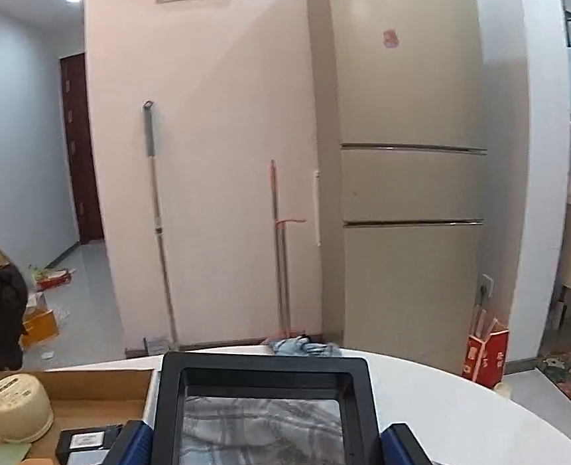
- Where in the image do you see the white round table, and how far from the camera (in meters)? (Use "none" if it's out of view.)
= (530, 430), 0.3 meters
- Point to a cream container. (Use "none" if it's out of view.)
= (18, 410)
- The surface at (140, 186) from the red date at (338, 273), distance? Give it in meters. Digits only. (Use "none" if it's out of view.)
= none
- Let me know the depth of the cardboard box at (106, 390). Give it in meters. Digits only. (Use "none" if it's out of view.)
= 0.4
